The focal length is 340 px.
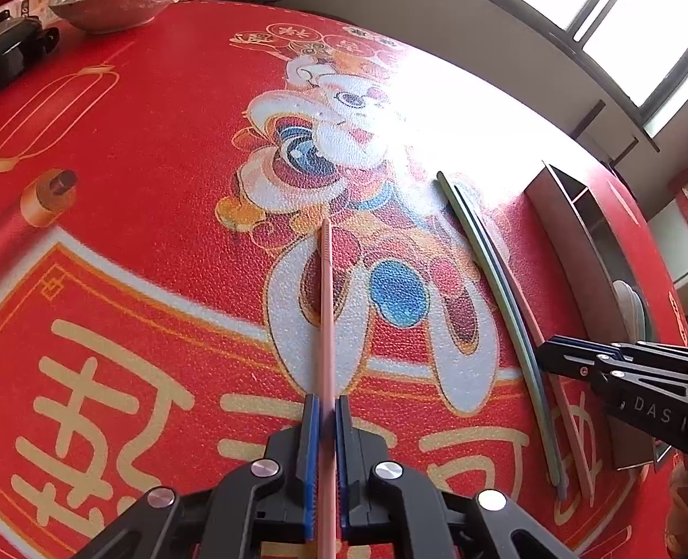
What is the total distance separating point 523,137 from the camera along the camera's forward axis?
0.397 metres

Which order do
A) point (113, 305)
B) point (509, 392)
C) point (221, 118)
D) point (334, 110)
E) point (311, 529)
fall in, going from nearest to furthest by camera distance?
point (311, 529) → point (113, 305) → point (509, 392) → point (221, 118) → point (334, 110)

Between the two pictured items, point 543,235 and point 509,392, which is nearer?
point 509,392

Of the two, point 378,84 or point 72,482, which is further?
point 378,84

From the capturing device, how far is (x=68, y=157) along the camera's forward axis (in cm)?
14.8

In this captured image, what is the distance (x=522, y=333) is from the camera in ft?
0.594

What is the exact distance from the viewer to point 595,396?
0.189 metres

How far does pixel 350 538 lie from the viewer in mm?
60

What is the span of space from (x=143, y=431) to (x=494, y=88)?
675 mm

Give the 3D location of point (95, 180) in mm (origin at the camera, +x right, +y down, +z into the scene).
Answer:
(-138, -61, 147)

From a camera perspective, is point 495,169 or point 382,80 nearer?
point 495,169

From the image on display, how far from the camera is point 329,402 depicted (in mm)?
125

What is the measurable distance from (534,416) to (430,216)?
13.9cm

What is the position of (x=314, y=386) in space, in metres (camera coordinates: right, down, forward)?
(-0.012, 0.043, 0.131)

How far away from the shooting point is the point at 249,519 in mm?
55

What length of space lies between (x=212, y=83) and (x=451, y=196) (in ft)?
0.677

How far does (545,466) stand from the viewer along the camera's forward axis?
146 millimetres

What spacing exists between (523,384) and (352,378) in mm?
108

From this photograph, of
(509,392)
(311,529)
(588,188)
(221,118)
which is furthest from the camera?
(588,188)

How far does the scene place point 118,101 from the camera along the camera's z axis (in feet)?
0.614

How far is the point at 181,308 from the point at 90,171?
11.3 cm

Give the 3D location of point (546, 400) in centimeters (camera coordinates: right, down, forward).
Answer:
(12.1, 6.7, 16.3)

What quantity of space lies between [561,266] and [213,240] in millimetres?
271
